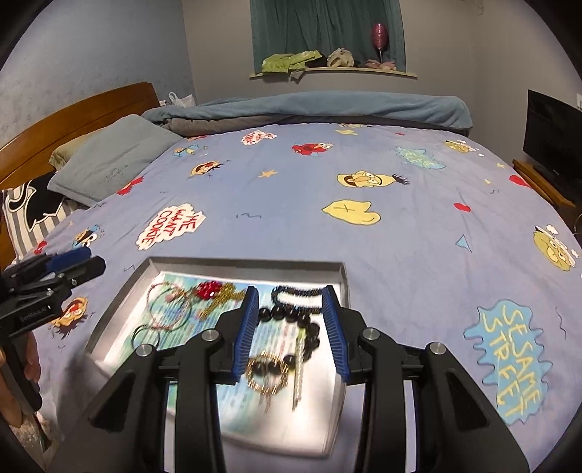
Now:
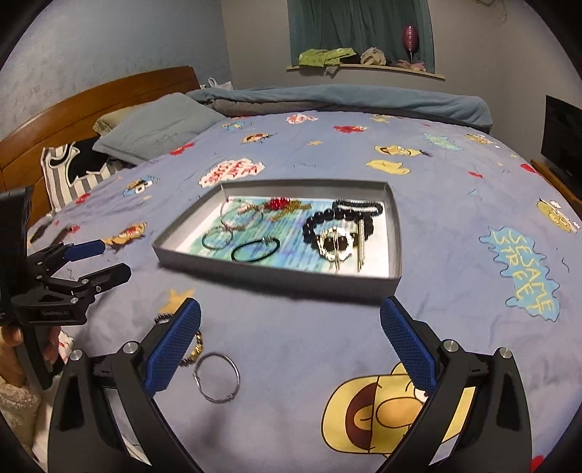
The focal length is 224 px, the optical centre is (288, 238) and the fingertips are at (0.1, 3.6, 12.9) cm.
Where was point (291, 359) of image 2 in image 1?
out of view
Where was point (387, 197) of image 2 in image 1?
[343, 281]
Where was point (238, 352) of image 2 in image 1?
out of view
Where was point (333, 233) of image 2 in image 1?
[264, 357]
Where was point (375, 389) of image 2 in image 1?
out of view
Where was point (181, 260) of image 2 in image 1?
[104, 384]
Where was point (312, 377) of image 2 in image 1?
out of view
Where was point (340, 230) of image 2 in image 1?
[273, 350]
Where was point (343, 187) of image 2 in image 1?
[285, 269]
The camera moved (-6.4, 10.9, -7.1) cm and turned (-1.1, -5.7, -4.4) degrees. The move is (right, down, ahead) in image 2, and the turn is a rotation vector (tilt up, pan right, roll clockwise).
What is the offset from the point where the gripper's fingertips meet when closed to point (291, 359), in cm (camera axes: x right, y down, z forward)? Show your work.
In image 1: out of view, so can't triangulate
Depth: about 16.3 cm
Right of the camera: about 0.3 cm
Down from the camera: about 9.8 cm
From the fingertips = (right, down, depth) - fingertips = (0.3, 9.8, 16.3) - (0.1, 3.6, 12.9) = (0.2, 6.2, 3.4) cm
Between the fingers? no
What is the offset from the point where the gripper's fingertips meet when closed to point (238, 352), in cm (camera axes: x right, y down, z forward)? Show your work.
In image 1: out of view, so can't triangulate
Depth: about 17.6 cm
Right of the camera: about -4.4 cm
Down from the camera: about 10.0 cm
From the fingertips = (right, down, depth) - fingertips = (-4.4, 10.0, 17.6) - (0.1, 3.6, 12.9) = (-4.5, 6.4, 4.7) cm
Between the fingers? no
